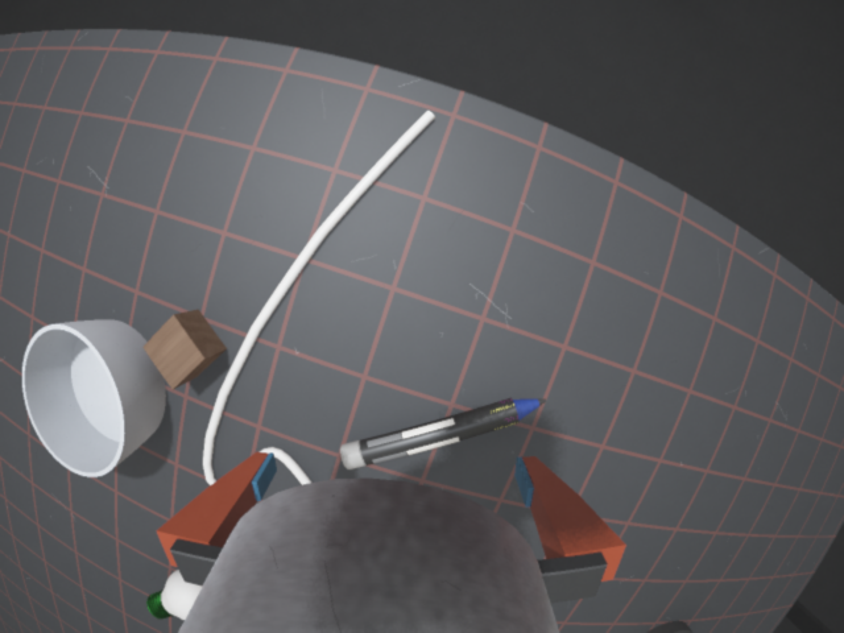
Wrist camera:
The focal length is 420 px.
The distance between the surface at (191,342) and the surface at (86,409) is 14.6 centimetres.
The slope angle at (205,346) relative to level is 89°.
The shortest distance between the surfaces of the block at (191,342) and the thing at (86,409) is 1.5 centimetres.
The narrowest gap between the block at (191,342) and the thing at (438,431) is 9.9 centimetres.
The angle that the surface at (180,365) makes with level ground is 0°.
